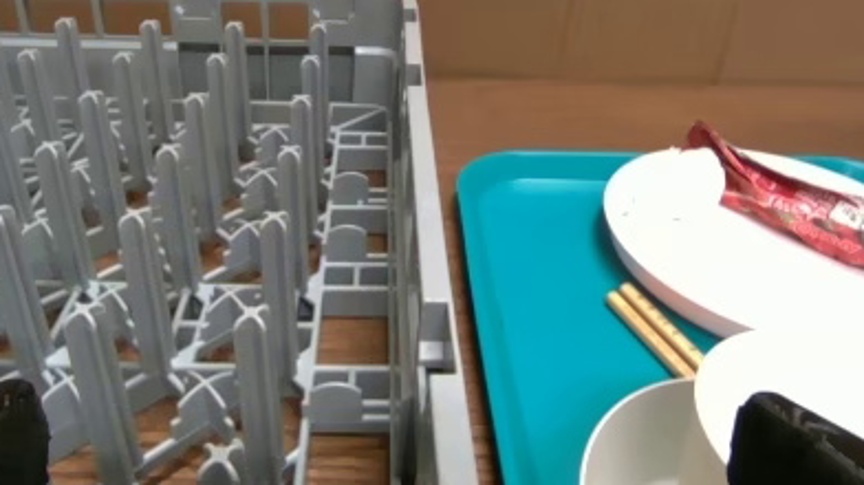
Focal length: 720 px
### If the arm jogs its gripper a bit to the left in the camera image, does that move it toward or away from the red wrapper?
away from

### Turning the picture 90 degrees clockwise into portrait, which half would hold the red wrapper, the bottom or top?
bottom

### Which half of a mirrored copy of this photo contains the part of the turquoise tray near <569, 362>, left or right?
left

